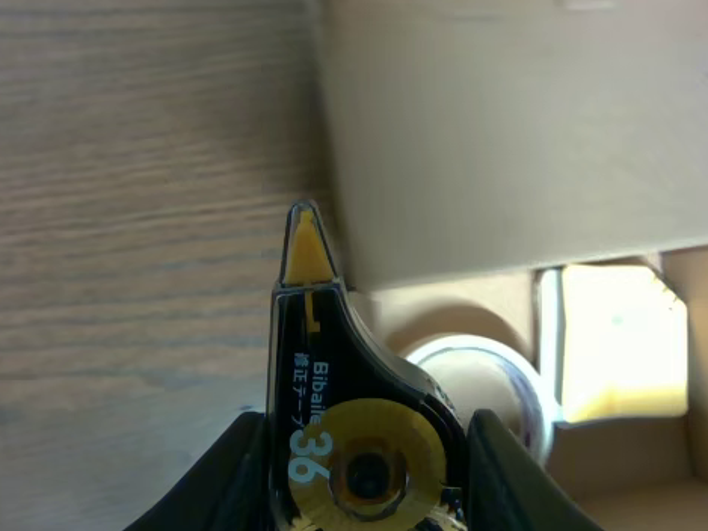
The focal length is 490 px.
camera to the box wall @ (539, 131) distance pls
(Unit: cm) 18.8 cm
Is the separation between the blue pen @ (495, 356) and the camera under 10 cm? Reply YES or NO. This photo doesn't show any blue pen.
Estimate, in the real 3D scene, the distance from the point at (12, 86) to the point at (290, 376). (Unit: cm) 26.1 cm
